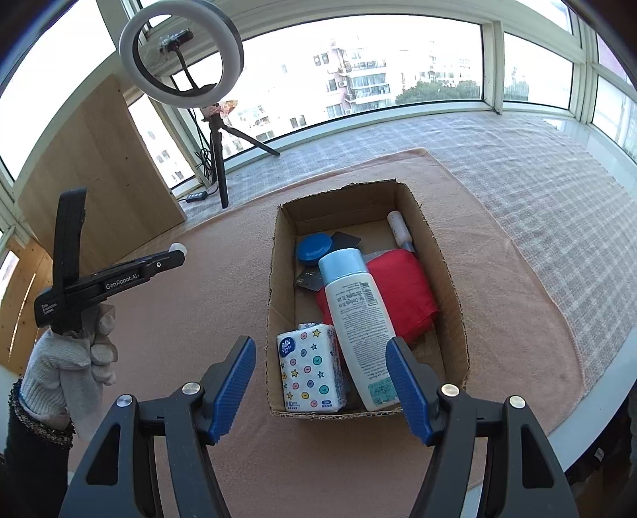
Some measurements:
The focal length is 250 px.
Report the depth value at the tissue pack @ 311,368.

190 millimetres or so.

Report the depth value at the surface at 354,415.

154 millimetres or so.

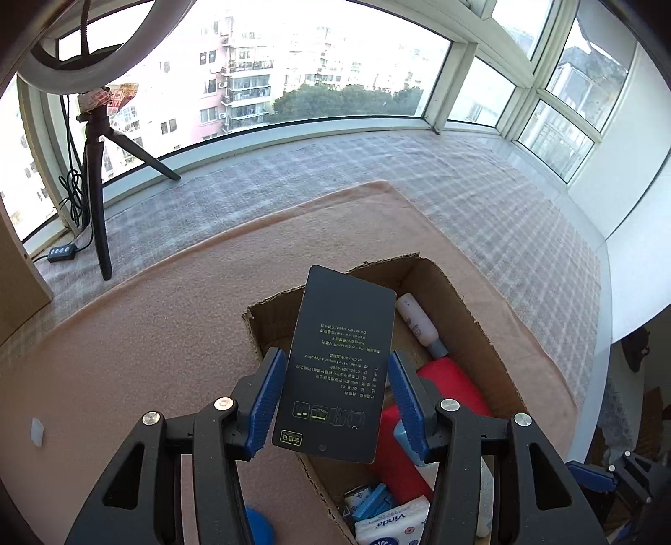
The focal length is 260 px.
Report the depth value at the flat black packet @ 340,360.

120 millimetres or so.

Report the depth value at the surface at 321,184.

387 millimetres or so.

